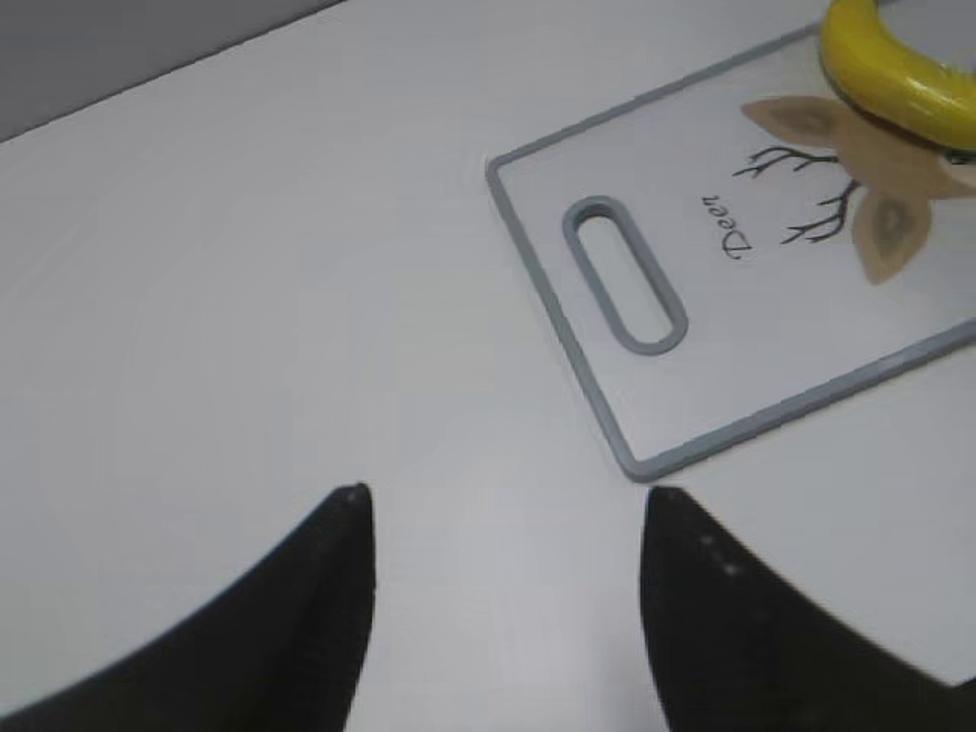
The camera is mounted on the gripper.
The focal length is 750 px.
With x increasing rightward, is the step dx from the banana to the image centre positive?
no

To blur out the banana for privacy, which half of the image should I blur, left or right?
right

